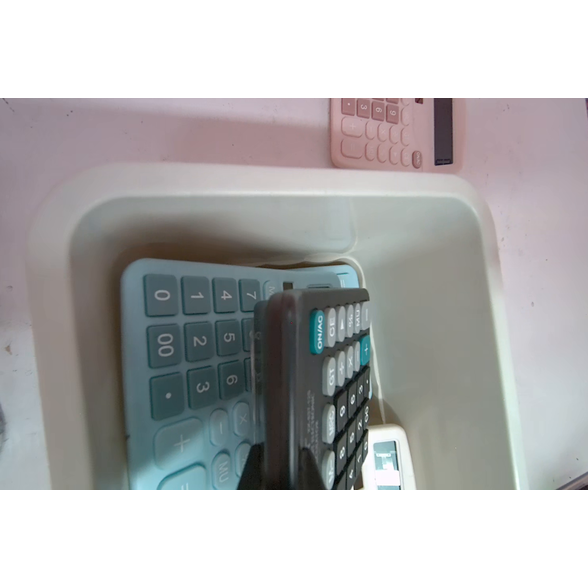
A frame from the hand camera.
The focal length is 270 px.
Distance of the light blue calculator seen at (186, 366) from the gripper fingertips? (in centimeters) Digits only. 5.9
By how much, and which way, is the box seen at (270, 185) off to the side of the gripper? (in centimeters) left: 0.4
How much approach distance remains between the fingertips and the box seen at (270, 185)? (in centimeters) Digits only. 5.4
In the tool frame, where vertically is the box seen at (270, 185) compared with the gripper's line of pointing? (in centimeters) up: 8.2
